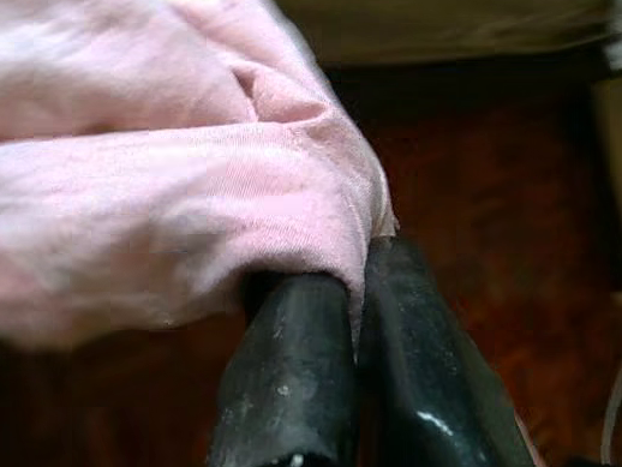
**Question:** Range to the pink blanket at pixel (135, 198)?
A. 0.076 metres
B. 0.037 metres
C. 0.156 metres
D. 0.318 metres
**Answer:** A

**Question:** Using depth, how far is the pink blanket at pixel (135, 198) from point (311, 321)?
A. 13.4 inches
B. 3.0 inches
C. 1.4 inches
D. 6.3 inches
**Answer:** C

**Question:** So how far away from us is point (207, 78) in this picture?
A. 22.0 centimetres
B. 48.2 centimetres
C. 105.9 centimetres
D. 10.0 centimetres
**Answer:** D

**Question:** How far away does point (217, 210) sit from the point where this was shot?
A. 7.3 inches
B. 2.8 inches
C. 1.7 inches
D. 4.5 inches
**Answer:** B

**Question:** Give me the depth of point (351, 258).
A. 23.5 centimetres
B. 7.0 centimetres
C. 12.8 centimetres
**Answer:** B

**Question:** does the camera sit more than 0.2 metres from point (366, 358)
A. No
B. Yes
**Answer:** A

